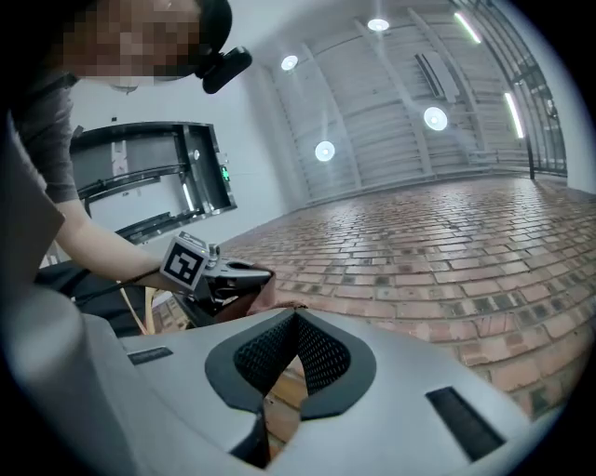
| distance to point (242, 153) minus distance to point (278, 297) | 2.45 m |
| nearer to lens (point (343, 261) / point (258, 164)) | point (343, 261) |
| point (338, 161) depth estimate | 3.81 m |
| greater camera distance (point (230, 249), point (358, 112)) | point (358, 112) |
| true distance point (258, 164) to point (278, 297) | 3.65 m |
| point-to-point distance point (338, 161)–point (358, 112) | 1.61 m |
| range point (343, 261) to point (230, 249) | 1.38 m |
